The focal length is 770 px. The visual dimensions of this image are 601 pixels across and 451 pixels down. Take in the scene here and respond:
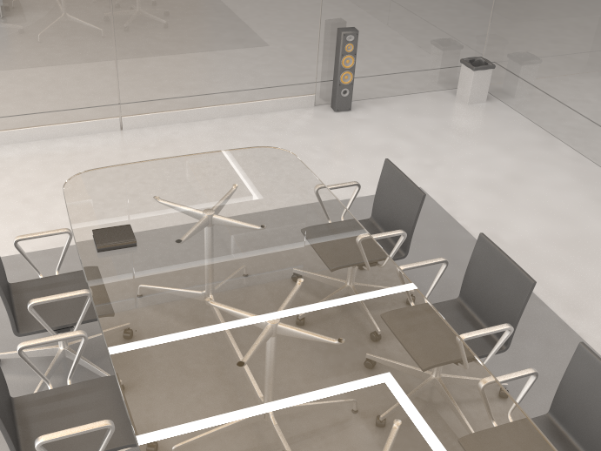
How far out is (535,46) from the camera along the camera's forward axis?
21.9ft

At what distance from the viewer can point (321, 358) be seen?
2999 millimetres

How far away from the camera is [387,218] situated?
4.31m

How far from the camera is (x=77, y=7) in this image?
566 centimetres

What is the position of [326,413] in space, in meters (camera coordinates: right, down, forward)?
(0.09, 0.67, 2.75)

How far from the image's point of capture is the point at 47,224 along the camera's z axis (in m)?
5.03

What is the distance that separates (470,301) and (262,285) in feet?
3.56

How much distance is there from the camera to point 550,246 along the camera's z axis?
16.9 feet

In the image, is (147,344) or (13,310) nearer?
(147,344)

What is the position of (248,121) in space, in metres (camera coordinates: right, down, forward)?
(-0.44, -0.87, 6.55)

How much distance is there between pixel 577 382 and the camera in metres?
3.06

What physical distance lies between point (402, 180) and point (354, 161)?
1877 millimetres

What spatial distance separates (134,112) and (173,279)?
3180 millimetres

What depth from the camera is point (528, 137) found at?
258 inches

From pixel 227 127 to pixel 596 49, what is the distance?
294 centimetres

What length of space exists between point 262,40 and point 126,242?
129 inches

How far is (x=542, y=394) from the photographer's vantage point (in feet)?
12.9

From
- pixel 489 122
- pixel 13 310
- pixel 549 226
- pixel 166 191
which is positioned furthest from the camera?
pixel 489 122

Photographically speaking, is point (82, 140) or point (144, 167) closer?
point (144, 167)

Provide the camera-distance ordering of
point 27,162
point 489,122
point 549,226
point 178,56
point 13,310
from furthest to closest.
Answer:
point 489,122 → point 178,56 → point 27,162 → point 549,226 → point 13,310

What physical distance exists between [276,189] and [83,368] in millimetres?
1366

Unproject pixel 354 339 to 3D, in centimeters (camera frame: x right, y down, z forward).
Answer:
(22, 46, 310)
